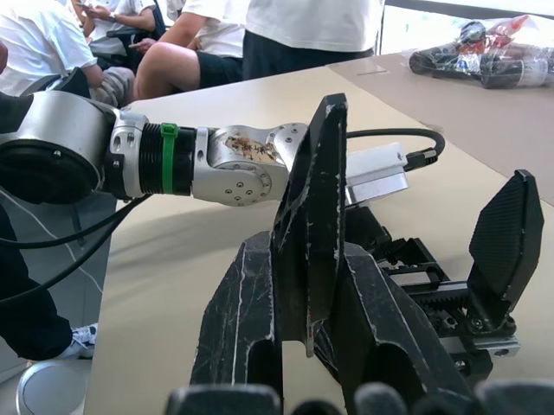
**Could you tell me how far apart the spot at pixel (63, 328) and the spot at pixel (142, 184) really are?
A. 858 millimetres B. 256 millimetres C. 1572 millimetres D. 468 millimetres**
A.

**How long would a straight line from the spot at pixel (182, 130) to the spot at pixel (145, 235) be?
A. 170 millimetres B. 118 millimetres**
B.

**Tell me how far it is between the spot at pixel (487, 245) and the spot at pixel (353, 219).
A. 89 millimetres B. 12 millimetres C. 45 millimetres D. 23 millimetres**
A.

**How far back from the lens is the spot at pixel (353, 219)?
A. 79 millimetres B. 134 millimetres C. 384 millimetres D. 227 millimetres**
D.

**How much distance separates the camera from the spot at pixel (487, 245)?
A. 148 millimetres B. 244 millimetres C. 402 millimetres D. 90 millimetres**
A.

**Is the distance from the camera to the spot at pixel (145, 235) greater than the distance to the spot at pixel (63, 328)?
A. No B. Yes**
A.

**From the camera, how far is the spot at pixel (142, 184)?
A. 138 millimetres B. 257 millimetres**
B.

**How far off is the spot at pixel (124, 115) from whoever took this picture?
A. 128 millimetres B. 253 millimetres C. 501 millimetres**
B.

